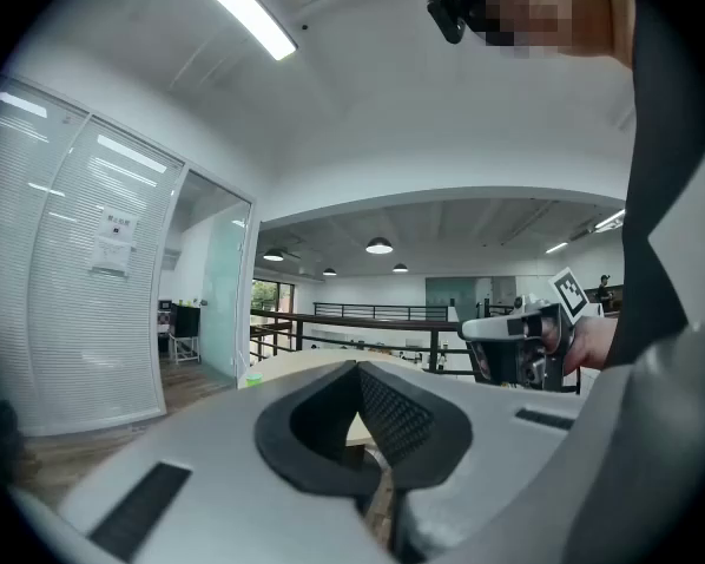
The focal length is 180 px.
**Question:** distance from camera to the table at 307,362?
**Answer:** That's 1128 mm.

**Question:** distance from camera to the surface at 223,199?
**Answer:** That's 1786 mm.

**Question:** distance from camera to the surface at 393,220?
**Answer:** That's 5028 mm.

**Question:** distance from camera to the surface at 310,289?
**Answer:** That's 8261 mm.

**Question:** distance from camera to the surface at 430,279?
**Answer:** That's 6844 mm.

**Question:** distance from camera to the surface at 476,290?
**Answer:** That's 6198 mm.

